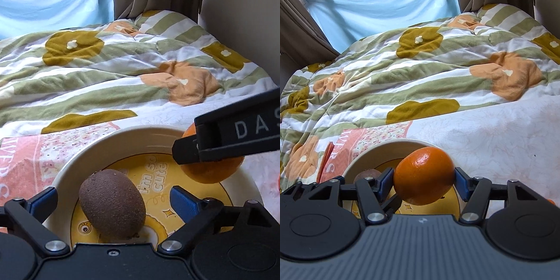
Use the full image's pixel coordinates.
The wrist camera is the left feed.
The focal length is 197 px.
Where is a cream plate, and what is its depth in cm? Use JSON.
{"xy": [105, 144], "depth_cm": 19.5}
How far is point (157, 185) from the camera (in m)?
0.192
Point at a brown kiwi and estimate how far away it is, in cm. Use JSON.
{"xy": [112, 206], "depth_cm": 14.1}
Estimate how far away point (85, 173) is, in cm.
18.4
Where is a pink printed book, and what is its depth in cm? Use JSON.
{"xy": [32, 159], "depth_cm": 22.4}
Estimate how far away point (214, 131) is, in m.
0.067
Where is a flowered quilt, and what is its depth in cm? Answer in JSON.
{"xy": [89, 75], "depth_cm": 63.8}
